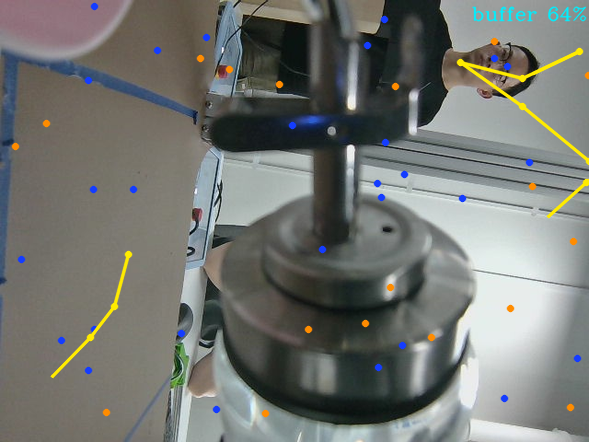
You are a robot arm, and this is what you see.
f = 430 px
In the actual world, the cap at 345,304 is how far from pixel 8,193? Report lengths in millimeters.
about 208 mm
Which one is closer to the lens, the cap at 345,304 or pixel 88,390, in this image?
the cap at 345,304
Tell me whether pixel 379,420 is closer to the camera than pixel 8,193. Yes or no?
yes
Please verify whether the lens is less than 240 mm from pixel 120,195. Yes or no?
no
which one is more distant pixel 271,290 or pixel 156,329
pixel 156,329
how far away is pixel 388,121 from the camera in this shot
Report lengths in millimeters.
about 151 mm
